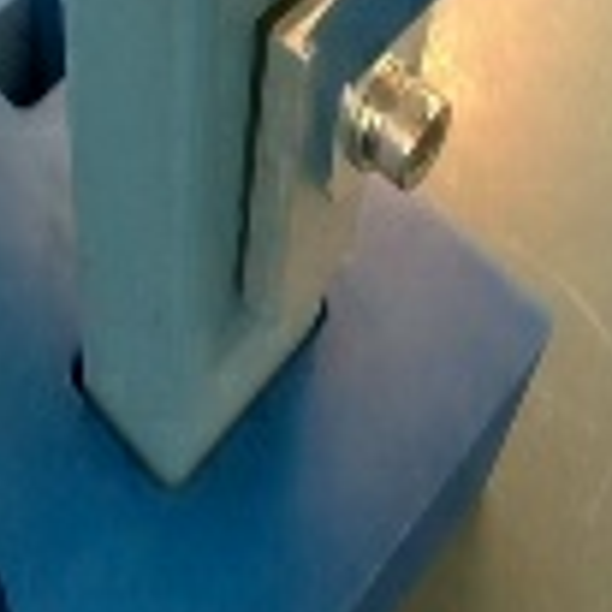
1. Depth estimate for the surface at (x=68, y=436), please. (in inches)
Close to 6.5 in.
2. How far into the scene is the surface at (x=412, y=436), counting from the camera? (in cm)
Close to 17.5 cm.
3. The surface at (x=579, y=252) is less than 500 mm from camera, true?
yes
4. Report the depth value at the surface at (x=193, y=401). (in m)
About 0.156 m.
